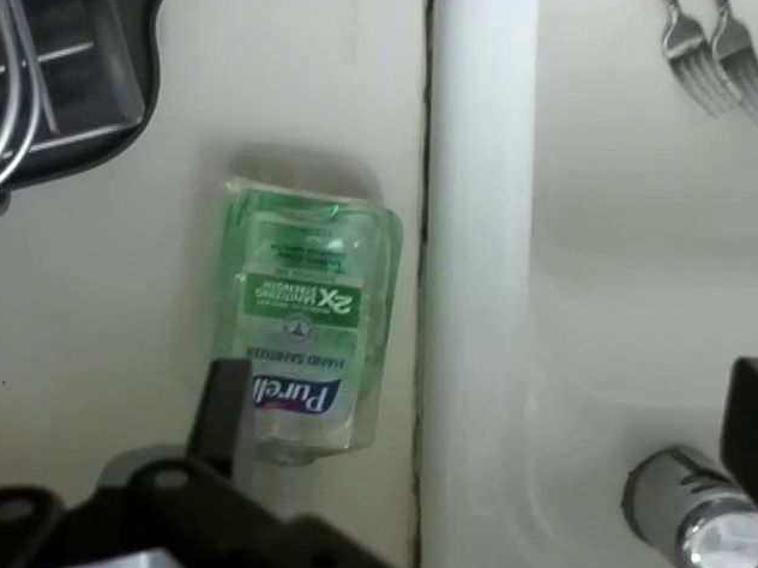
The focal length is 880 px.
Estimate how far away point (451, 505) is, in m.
0.38
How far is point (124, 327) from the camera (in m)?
0.39
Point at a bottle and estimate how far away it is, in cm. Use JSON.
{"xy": [311, 245], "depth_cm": 34.7}
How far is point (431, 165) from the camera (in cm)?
37.3
